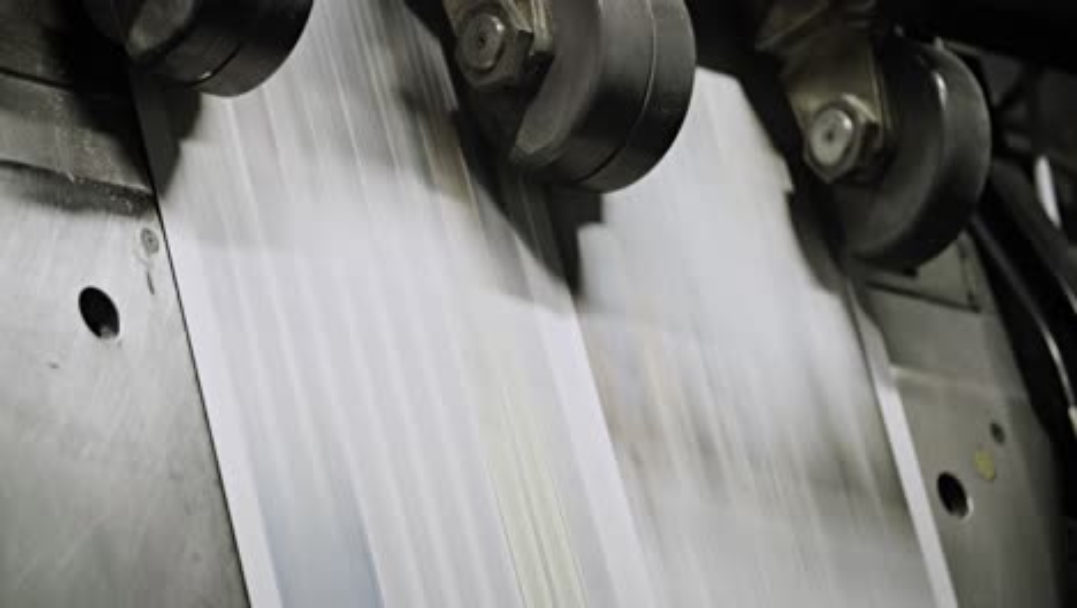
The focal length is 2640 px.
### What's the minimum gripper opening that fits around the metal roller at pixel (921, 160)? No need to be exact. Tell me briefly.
Something like 3 cm.

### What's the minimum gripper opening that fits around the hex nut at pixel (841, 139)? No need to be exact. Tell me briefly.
Something like 2 cm.

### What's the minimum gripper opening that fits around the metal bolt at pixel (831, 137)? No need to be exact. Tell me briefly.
Something like 2 cm.

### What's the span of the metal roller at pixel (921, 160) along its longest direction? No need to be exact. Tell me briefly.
Looks like 7 cm.

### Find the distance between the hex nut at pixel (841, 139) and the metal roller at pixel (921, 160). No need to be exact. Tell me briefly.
3 cm or so.

